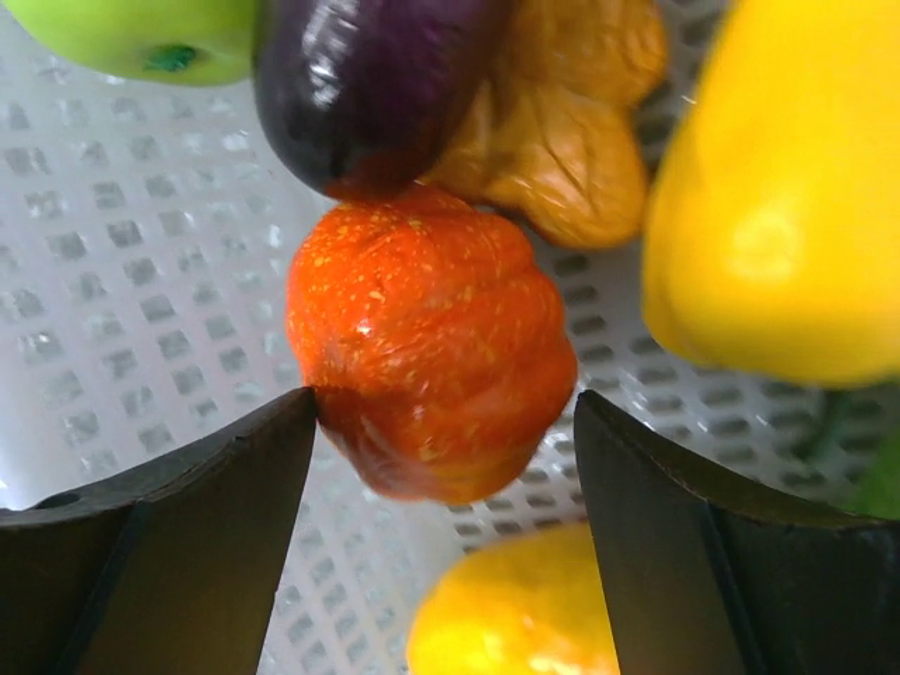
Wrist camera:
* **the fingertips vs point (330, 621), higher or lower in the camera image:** higher
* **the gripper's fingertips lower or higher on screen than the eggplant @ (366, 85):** lower
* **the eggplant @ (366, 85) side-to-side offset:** 11 millimetres left
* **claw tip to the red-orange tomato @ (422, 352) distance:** 40 millimetres
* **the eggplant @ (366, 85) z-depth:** 94 millimetres
